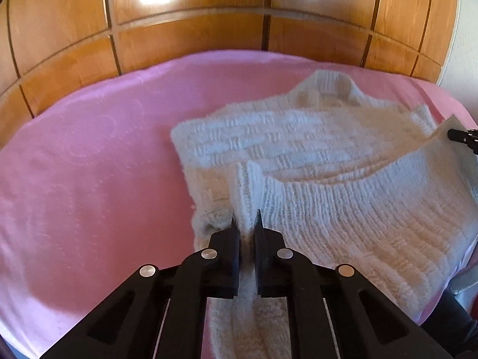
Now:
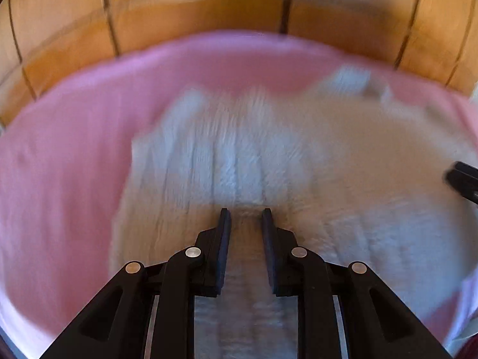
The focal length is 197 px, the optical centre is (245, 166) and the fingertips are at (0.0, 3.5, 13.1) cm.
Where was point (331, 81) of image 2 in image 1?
[310, 82]
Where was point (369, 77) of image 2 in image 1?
[338, 76]
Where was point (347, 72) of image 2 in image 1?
[321, 74]
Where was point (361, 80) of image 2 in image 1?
[333, 79]
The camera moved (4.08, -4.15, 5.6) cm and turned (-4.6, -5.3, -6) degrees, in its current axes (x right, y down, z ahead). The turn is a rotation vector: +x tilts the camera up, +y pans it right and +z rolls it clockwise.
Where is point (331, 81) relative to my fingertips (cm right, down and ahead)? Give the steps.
In image 1: (310, 82)
Lens distortion: large, but it has little effect on this depth
Corrected for the turn = (310, 82) rotated by (4.6, 5.3, 6) degrees = (344, 68)
Shift in x = 344 − 331 = 13 px
Pixels from centre = 344 − 245 = 99 px
Depth = (focal length × move right − pixels from centre × move ahead) / shift = (197 × 4.08 − 99 × 5.6) / 13 = (803.76 − 554.4) / 13 = 249.36 / 13 = 19.2 cm
Right of the camera ≈ 9.6 cm
Down from the camera ≈ -9.5 cm
Offset = (right, down, depth) − fingertips = (9.6, -9.5, 19.2) − (0.0, 3.5, 13.1) = (9.6, -13.0, 6.1) cm
Would closing now pinch that exact spot? no
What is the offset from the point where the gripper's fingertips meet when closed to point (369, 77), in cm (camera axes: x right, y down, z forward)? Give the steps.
In image 1: (338, 76)
Lens distortion: too large to triangulate
Depth ≈ 20.4 cm
Right of the camera ≈ 16.3 cm
Down from the camera ≈ -11.7 cm
Offset = (right, down, depth) − fingertips = (16.3, -11.7, 20.4) − (0.0, 3.5, 13.1) = (16.3, -15.2, 7.3) cm
Would closing now pinch that exact spot? no
